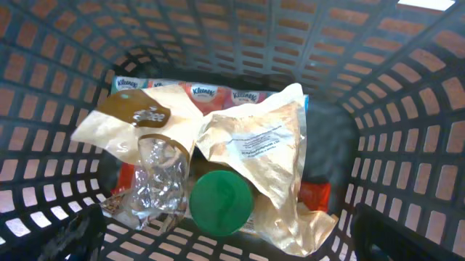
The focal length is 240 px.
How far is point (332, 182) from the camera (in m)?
0.32
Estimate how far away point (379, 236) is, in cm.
7.1
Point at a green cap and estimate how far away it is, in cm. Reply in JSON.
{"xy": [221, 199], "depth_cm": 23.9}
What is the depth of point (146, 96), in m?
0.25
